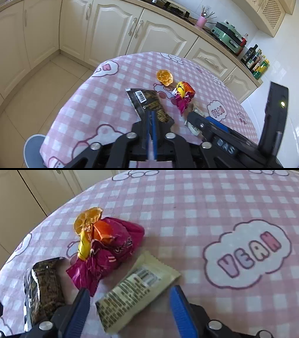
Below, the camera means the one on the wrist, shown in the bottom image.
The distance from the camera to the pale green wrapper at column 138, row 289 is 5 in.
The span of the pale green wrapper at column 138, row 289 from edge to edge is 1 in.
